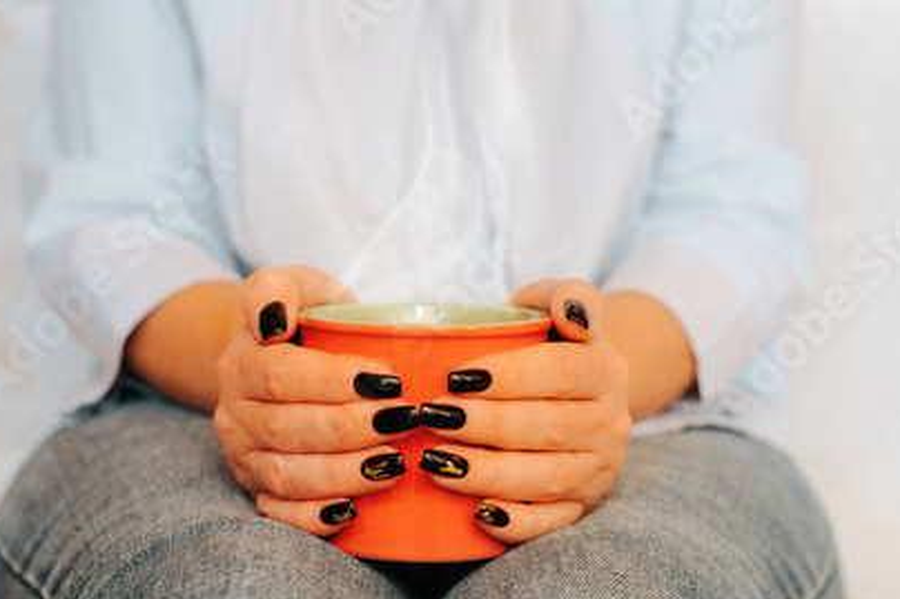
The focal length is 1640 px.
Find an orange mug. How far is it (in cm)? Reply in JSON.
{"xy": [424, 381], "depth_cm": 60.1}
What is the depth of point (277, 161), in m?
0.86
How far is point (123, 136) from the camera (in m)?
0.88
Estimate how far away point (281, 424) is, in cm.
63.1
